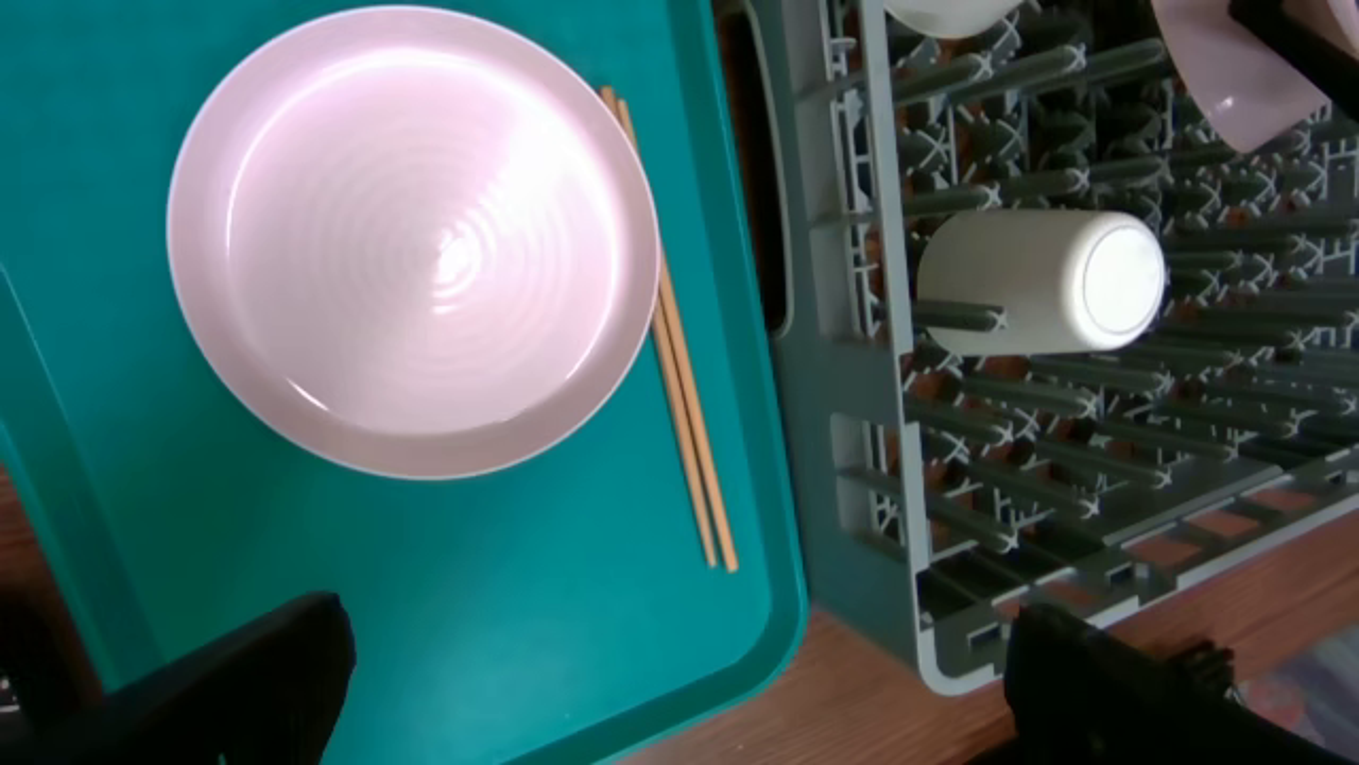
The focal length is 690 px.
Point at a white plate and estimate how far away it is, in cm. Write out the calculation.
Location: (413, 213)
Edge pixels: (168, 242), (657, 242)
Span in pixels = 657 - 168 = 489 px
True span ~ 18.6 cm
Distance from the camera = focal length * true span / span in pixels = 690 * 18.6 / 489 = 26.2 cm
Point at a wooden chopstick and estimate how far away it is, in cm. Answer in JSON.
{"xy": [672, 347], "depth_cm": 33.6}
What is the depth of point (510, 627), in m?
0.331
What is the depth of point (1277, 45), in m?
0.266
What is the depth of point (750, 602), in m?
0.378
